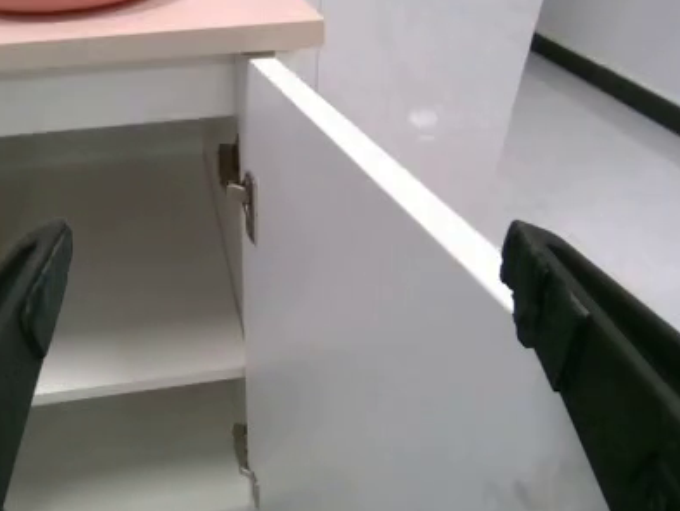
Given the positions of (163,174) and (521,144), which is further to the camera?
(521,144)

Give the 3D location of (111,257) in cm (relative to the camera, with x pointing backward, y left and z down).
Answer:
(-63.7, 27.1, 0.2)

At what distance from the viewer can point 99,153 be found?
80.5 cm

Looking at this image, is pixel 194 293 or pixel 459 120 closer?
pixel 194 293

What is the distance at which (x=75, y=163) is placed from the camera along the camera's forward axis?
0.770 meters

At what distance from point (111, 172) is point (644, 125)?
4.984ft

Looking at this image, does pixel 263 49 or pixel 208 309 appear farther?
pixel 208 309

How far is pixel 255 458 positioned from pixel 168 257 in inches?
9.75

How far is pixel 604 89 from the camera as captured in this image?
189.7cm

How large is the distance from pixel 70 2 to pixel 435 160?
0.970 meters

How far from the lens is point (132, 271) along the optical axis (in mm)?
625

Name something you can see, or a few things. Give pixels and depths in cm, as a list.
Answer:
- open shelf (132, 355): 55.1 cm

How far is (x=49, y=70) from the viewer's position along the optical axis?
0.337 metres

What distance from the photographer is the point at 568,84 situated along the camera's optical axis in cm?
190.6

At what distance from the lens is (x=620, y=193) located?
147.2cm

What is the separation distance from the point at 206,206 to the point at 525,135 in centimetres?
117.4

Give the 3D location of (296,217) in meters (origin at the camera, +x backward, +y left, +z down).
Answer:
(-0.328, 0.026, -0.022)

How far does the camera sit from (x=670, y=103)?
175.1 centimetres
